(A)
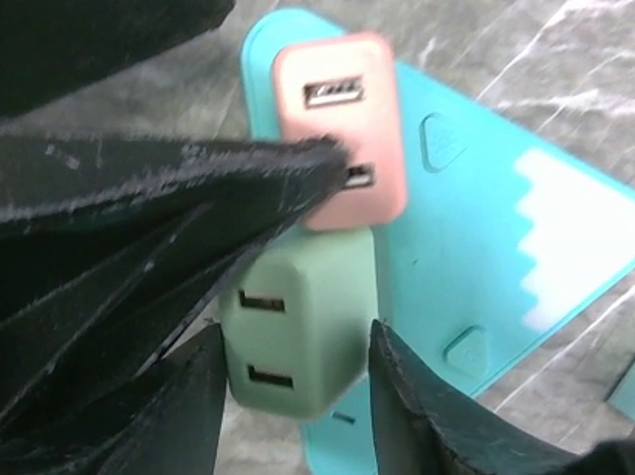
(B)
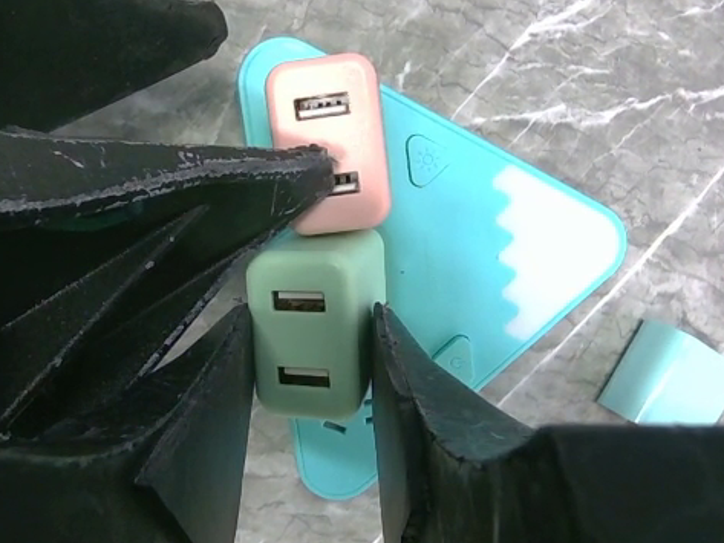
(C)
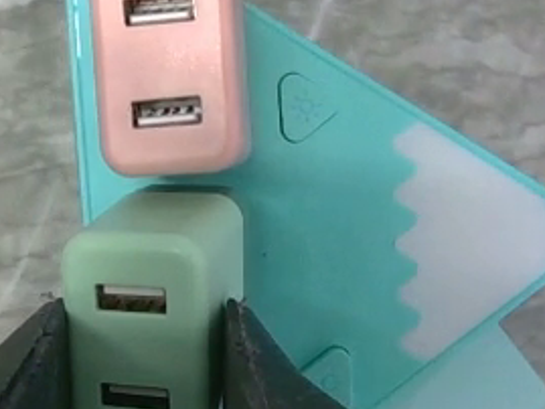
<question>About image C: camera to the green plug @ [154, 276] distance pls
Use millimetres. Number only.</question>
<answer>130</answer>
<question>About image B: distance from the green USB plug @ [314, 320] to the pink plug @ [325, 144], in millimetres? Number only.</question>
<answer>40</answer>
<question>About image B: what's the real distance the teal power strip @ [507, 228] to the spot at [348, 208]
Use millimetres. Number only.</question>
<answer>73</answer>
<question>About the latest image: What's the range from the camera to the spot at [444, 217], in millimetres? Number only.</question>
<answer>189</answer>
